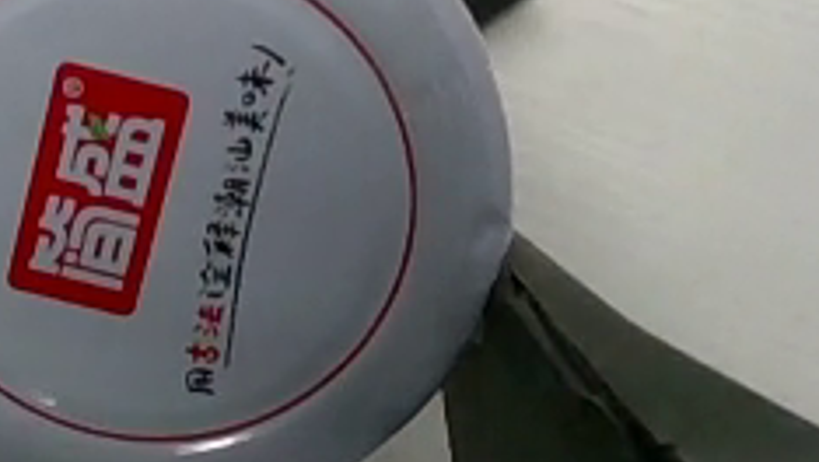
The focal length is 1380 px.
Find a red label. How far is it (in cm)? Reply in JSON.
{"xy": [117, 127], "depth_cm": 11.4}
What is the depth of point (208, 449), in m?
0.118
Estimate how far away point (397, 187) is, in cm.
11.4
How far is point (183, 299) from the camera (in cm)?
11.6
